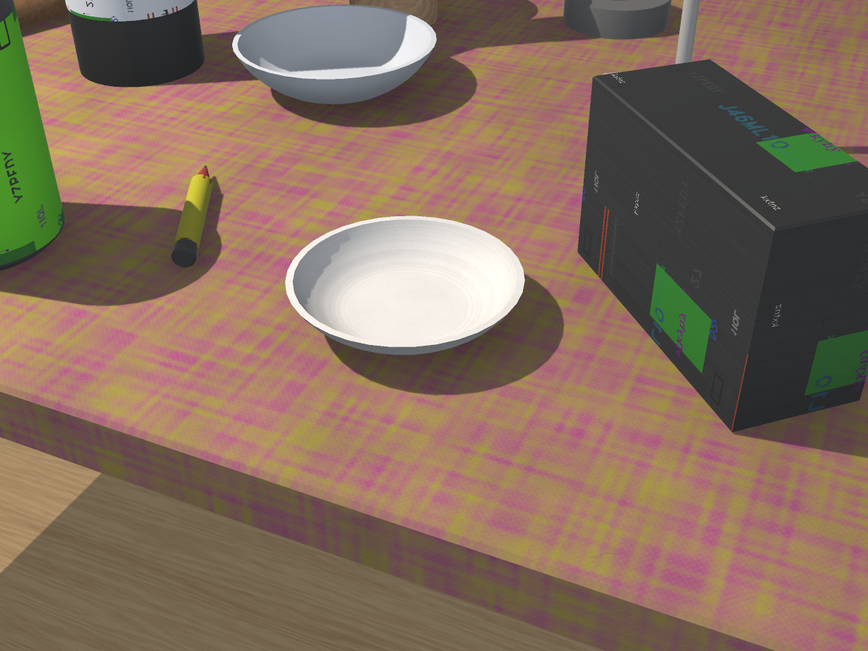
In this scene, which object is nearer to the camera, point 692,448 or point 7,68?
point 692,448

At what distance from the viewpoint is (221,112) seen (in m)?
0.605

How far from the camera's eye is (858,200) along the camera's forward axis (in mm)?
347

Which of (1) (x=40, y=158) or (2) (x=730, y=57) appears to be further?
(2) (x=730, y=57)

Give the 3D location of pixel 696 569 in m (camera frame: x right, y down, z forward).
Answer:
(0.081, 0.076, 0.330)

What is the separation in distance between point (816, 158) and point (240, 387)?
0.224 meters

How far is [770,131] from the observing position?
0.388 meters

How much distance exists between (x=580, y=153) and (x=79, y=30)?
0.303m

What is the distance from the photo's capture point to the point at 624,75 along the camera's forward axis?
431mm

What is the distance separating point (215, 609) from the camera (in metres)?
1.206

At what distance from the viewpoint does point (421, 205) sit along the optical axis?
0.517 m

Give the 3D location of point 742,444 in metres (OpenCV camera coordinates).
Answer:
(0.109, 0.042, 0.377)

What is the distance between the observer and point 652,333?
1.396 feet

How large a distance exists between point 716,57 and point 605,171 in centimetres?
27.5

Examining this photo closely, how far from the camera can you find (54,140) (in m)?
0.576

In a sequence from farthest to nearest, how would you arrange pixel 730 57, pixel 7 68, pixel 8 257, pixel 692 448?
pixel 730 57, pixel 8 257, pixel 7 68, pixel 692 448

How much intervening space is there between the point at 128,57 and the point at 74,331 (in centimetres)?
25.0
